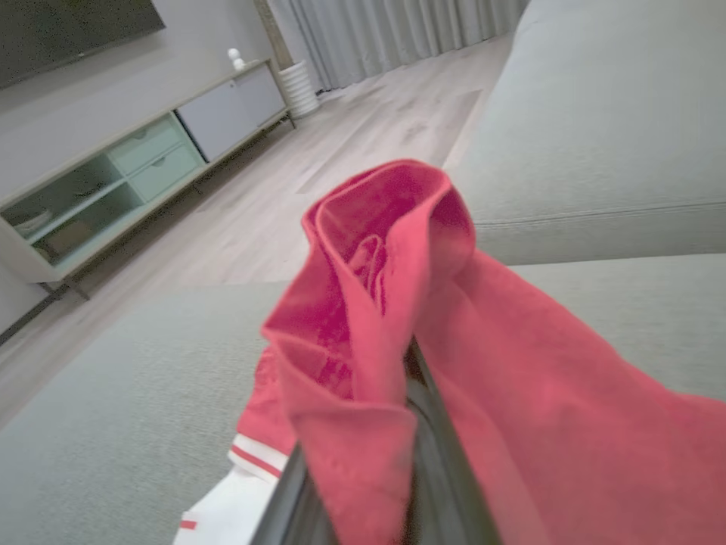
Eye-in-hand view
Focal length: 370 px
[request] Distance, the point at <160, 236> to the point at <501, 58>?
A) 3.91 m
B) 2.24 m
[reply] B
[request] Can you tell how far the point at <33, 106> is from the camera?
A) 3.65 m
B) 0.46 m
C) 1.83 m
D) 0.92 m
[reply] C
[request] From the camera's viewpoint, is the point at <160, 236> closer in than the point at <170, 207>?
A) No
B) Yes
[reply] B
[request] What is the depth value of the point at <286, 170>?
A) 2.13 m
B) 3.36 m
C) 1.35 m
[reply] A
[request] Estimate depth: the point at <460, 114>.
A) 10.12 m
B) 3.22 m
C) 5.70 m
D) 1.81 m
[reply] D
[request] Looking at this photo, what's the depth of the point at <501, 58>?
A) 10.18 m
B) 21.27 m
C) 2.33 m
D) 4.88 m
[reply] C
